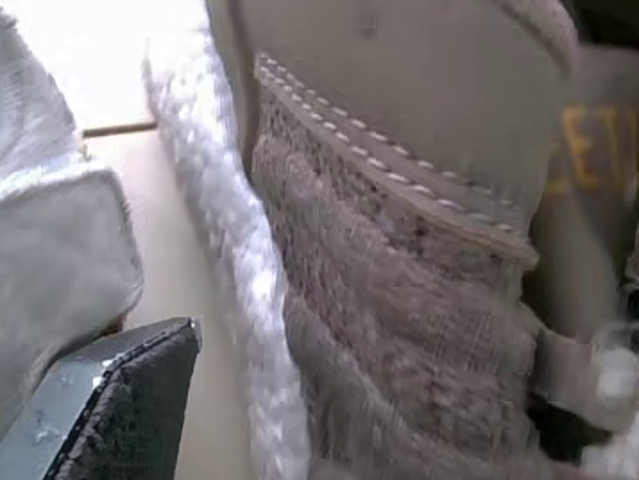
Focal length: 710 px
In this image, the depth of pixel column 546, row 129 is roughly 7.7 cm.
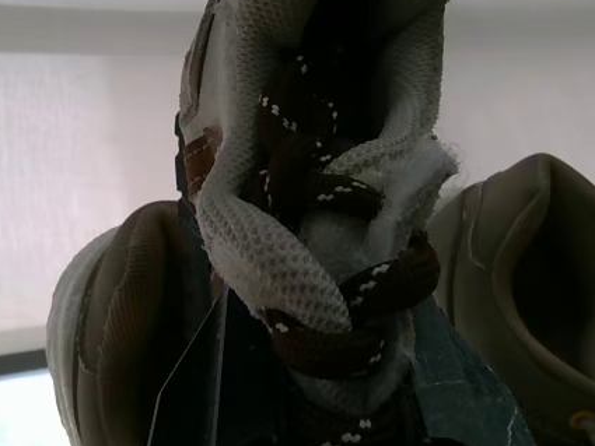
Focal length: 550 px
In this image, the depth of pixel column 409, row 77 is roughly 7.7 cm.
